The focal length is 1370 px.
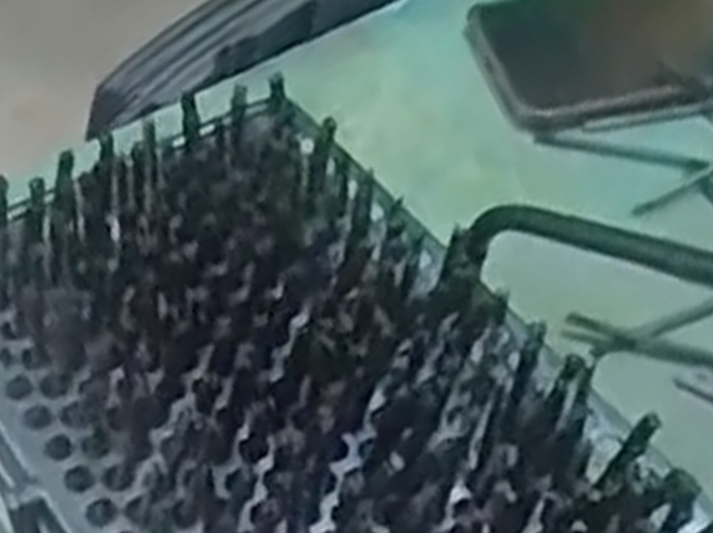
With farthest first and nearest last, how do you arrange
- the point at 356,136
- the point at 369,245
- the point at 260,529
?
the point at 356,136 → the point at 369,245 → the point at 260,529

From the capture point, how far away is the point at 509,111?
577 millimetres

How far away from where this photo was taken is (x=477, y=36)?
0.60 metres

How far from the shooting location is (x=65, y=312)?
0.38 meters

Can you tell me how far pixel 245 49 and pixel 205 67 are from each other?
0.02 meters

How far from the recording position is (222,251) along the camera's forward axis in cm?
37.6

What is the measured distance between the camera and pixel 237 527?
0.35m

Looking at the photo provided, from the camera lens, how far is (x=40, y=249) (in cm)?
39.1

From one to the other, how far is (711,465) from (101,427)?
0.21 meters

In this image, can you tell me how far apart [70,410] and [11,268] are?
0.163 ft

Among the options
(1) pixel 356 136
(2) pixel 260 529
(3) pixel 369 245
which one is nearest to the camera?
(2) pixel 260 529

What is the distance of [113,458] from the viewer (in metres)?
0.36

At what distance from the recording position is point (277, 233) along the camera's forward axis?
1.231ft

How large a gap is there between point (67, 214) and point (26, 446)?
69 mm

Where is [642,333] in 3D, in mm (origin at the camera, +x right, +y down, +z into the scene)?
(103, 24, 506)

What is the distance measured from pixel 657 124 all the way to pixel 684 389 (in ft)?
0.43

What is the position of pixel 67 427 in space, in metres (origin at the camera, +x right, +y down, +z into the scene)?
(-0.078, 0.043, 0.365)

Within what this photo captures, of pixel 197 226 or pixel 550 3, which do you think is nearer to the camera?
pixel 197 226

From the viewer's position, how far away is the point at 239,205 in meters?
0.39

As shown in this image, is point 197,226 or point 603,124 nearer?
point 197,226

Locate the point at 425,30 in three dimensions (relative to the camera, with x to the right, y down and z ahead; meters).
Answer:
(0.030, -0.104, 0.603)

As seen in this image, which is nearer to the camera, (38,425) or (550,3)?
(38,425)

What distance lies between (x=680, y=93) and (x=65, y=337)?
30.9cm
